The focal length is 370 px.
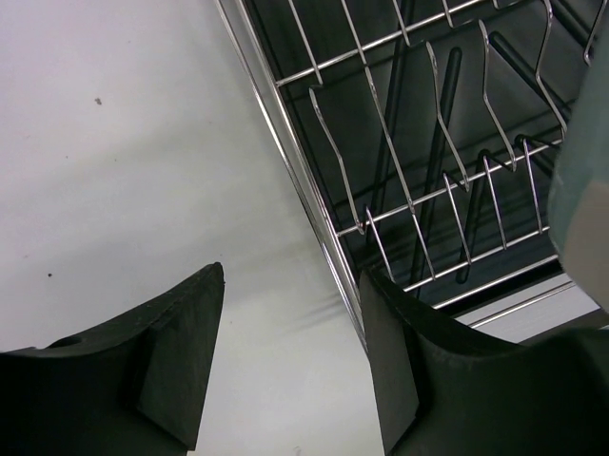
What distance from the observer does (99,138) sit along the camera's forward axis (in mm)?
282

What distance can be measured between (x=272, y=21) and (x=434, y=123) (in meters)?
0.139

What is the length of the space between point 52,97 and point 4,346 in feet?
0.708

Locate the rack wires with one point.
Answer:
[427,142]

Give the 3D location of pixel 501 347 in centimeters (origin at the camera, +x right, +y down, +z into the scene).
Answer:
(3.6, 2.2, 6.9)

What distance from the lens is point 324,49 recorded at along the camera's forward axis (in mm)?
261

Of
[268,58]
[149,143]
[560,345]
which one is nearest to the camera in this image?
[560,345]

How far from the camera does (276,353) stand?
34.8 cm

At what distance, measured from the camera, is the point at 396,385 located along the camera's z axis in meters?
0.094

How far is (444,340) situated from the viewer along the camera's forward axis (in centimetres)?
7.5

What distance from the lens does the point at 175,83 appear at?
0.278m

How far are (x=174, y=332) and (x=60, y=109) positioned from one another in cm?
26.0

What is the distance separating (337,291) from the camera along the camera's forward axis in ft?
1.106

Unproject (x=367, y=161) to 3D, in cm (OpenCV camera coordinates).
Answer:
(4.5, -5.1, 28.4)

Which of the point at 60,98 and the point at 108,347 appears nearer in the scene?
the point at 108,347

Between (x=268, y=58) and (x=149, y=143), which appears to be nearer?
(x=268, y=58)

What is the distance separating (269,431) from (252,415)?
2.7 cm

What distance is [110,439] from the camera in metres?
0.070
